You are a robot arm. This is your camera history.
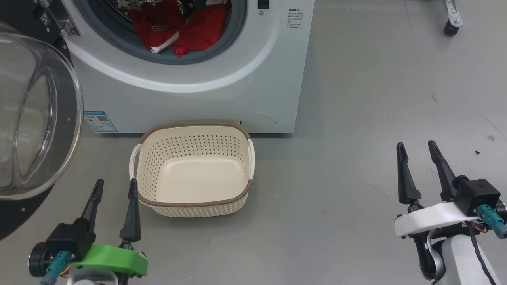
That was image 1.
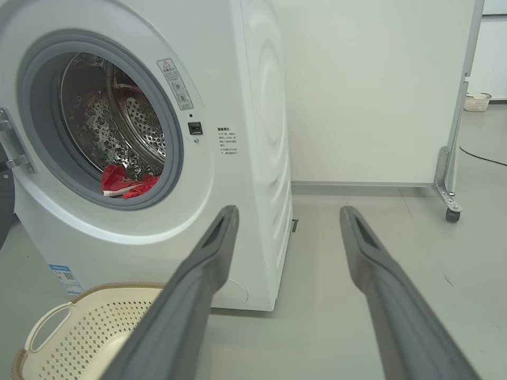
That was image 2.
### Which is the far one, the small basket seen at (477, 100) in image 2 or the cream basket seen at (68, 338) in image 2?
The small basket.

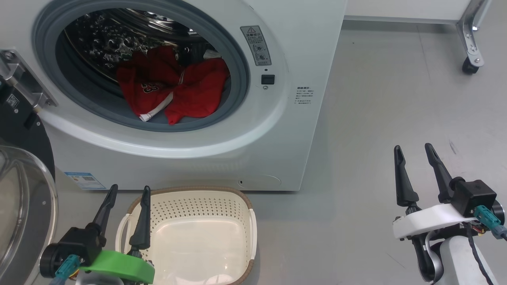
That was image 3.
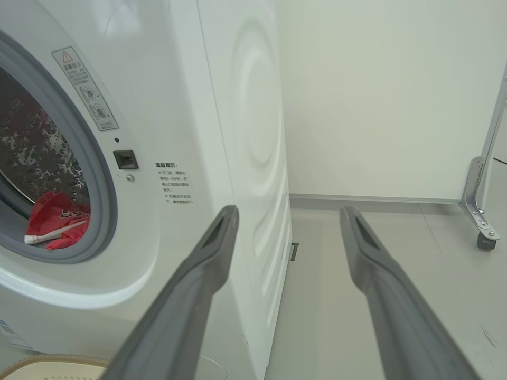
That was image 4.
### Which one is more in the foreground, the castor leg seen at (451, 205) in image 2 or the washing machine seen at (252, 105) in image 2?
The washing machine.

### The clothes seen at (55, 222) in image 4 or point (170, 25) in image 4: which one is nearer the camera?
Point (170, 25) in image 4.

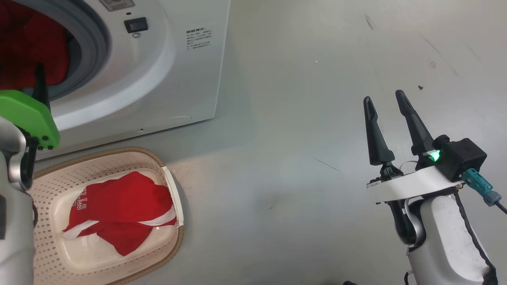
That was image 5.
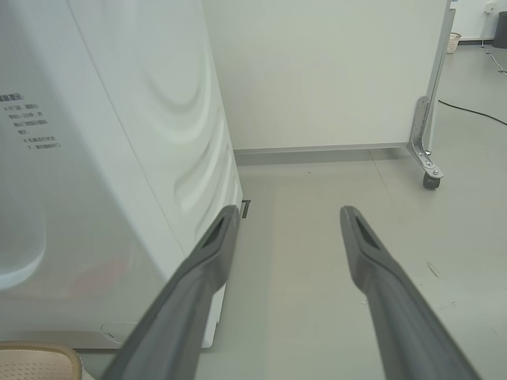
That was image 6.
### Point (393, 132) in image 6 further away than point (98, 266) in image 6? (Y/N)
Y.

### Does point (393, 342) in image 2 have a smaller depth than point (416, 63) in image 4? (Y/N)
Y.

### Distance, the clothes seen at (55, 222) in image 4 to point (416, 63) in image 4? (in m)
0.920 m.

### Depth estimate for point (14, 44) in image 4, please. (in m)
0.267 m.

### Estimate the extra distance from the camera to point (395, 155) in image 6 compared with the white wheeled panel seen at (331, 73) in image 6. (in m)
0.183 m.

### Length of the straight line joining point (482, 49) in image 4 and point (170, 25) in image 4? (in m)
0.829 m.

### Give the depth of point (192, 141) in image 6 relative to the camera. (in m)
0.454 m.

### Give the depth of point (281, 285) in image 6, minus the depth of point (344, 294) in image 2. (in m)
-0.091 m.

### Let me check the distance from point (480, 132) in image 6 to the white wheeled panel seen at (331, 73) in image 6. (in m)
0.783 m.

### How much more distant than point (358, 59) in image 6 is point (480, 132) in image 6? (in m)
0.279 m.

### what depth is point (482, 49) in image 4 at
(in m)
0.634 m.

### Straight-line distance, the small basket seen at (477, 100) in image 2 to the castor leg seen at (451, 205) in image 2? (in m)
2.331 m.

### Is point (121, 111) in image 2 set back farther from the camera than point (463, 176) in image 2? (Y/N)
N.

